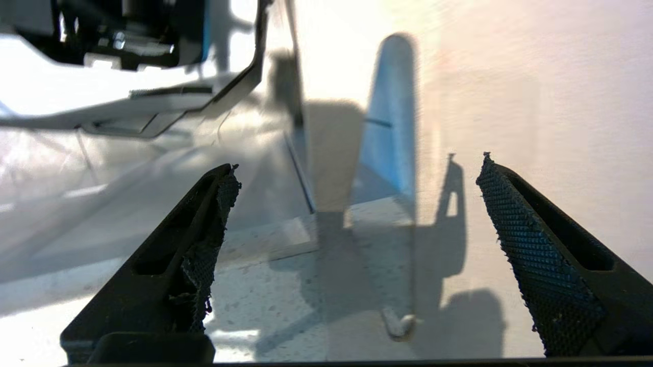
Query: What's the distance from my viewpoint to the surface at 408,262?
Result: around 15.4 centimetres
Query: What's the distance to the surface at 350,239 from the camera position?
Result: around 14.8 centimetres
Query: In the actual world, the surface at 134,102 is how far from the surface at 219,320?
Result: around 66.2 centimetres
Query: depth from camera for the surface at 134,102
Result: around 66.8 centimetres
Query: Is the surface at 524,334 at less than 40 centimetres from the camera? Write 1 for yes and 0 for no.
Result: 1
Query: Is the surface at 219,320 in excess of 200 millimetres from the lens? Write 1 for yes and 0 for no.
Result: 0
